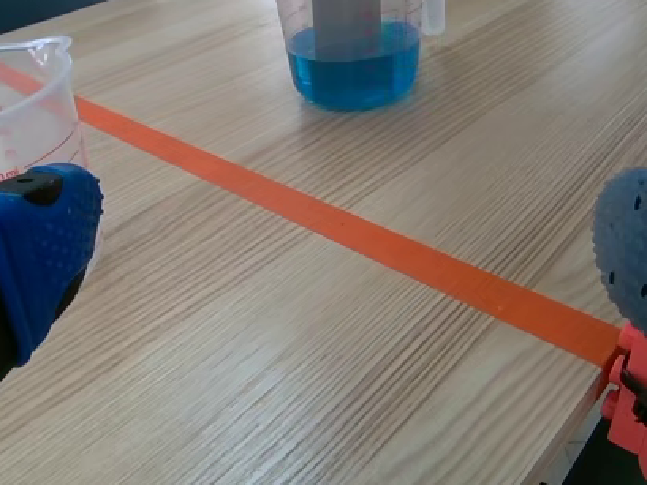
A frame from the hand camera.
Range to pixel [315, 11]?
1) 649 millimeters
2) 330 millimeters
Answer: 2
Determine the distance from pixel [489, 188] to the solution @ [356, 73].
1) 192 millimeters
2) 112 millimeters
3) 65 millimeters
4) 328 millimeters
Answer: 2
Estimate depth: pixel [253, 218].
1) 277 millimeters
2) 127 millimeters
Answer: 1
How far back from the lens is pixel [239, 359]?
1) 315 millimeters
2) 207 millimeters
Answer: 2
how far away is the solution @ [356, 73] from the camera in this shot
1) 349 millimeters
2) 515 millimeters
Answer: 1
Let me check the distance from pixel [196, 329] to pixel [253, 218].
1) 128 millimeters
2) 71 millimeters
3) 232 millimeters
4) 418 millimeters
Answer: 2
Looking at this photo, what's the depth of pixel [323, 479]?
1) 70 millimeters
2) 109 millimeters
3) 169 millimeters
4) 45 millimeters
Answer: 3
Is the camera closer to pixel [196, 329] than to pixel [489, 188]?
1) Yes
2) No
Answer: 1
